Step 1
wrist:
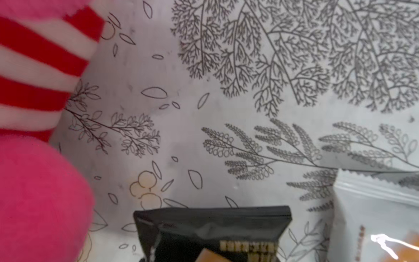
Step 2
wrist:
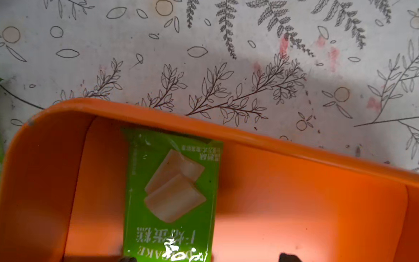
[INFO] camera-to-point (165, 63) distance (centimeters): 12.7
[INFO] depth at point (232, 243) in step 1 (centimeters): 7.2
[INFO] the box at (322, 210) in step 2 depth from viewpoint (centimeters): 13.9
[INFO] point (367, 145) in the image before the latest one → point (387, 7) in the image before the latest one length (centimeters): 4.9
